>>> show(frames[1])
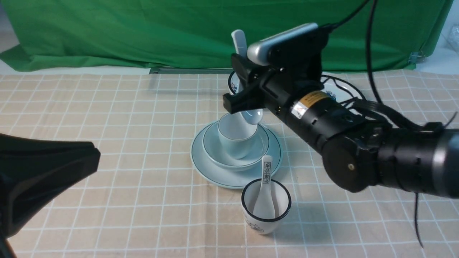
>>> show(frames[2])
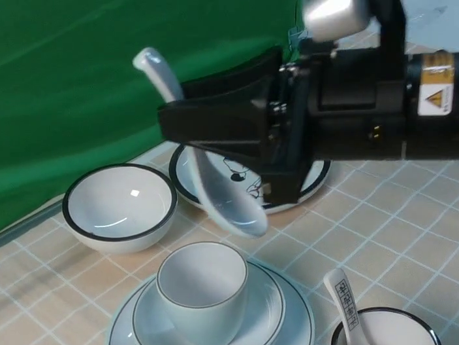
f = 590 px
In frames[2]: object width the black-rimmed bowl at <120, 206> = 111 millimeters
